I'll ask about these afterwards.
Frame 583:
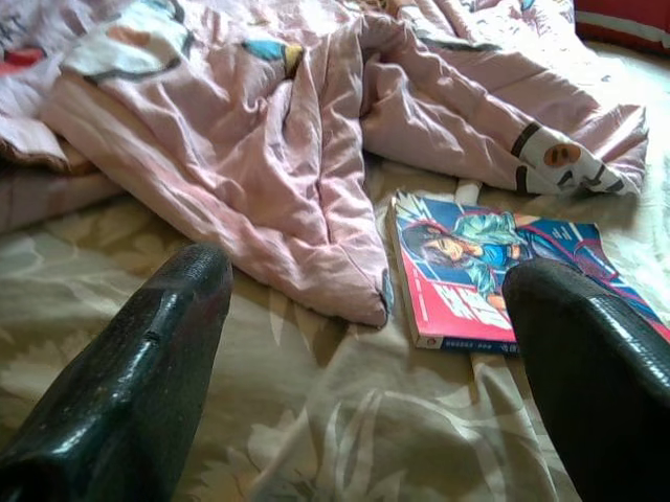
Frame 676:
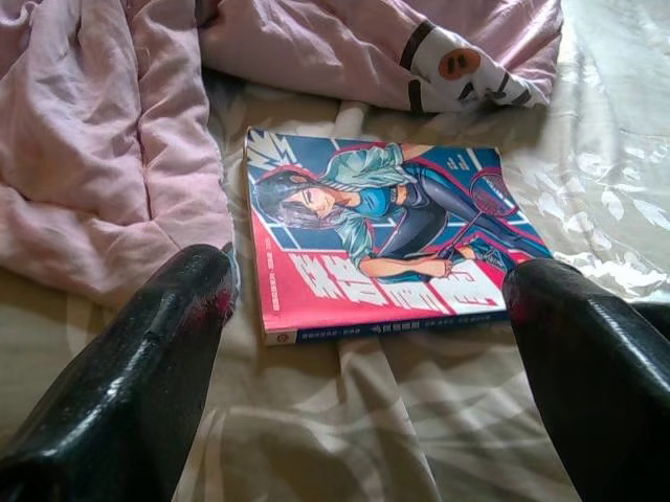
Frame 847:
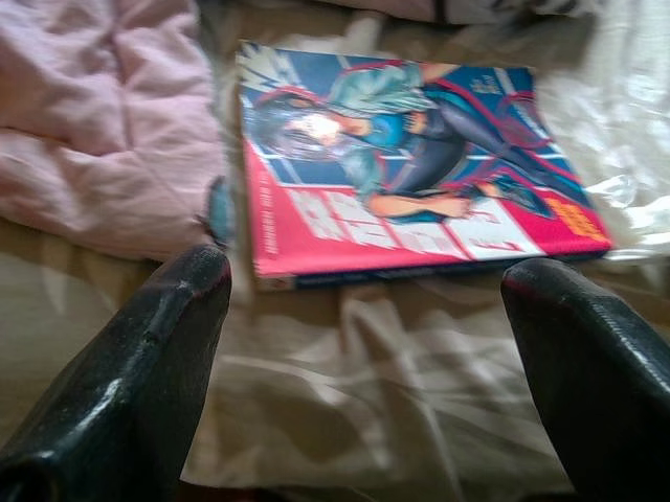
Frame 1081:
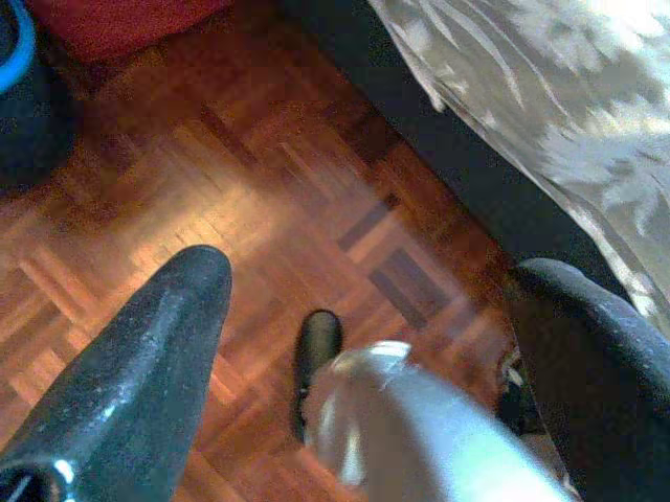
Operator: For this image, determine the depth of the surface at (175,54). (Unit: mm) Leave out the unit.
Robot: 669
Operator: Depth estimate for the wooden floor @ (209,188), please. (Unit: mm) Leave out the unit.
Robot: 664
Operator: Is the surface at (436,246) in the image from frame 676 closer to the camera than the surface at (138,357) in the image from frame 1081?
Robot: Nope
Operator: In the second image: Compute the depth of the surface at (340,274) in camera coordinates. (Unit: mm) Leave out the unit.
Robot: 241
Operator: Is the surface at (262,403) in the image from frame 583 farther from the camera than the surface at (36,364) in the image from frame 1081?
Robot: Nope
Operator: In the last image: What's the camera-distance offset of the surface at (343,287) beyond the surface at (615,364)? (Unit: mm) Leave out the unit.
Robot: 612
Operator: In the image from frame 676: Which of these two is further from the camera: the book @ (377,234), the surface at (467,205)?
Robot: surface at (467,205)
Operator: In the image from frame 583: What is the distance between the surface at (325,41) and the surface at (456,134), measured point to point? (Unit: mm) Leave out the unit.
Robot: 157
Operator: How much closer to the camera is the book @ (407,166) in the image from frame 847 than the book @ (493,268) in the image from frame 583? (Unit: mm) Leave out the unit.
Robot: 95
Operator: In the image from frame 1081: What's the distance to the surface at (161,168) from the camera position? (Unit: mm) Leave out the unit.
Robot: 659
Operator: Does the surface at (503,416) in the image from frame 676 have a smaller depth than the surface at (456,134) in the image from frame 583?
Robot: Yep
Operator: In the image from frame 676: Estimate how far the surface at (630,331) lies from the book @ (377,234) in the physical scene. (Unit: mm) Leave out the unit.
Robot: 205
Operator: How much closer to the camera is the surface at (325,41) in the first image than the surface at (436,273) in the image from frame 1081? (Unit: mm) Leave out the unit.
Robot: 303
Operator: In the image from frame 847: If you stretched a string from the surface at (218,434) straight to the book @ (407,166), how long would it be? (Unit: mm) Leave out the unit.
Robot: 170
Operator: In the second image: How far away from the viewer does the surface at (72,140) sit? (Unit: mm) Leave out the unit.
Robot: 213
